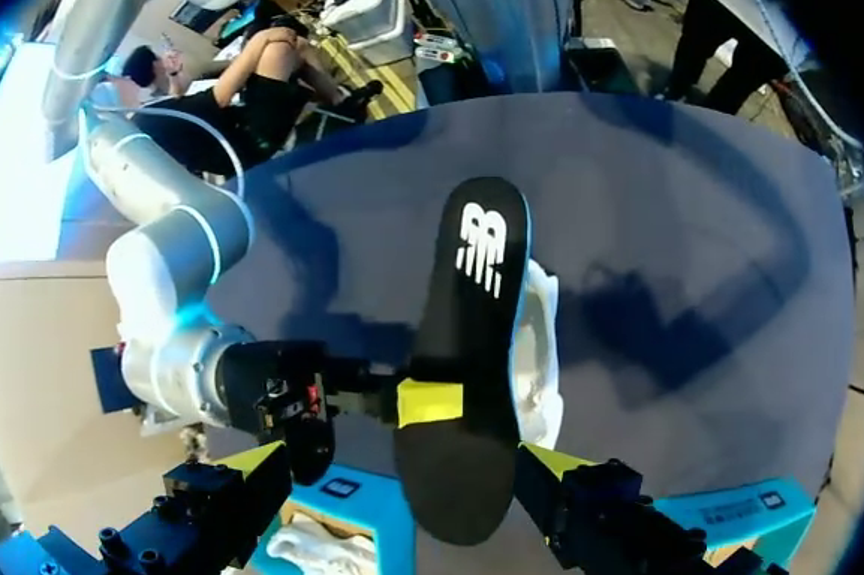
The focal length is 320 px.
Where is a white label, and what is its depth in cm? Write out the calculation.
Pixel: (482, 229)
Edges: (459, 247), (504, 252)
Size in the image = √((504 - 459)² + (252 - 247)²) = 45 px
Real size ≈ 2.8 cm
Distance = focal length · real size / size in the image = 320 · 2.8 / 45 = 19.9 cm
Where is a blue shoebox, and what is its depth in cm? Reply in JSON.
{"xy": [358, 499], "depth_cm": 44.3}
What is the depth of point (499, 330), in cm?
17.7
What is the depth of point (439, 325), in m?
0.19
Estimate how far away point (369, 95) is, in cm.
129.4
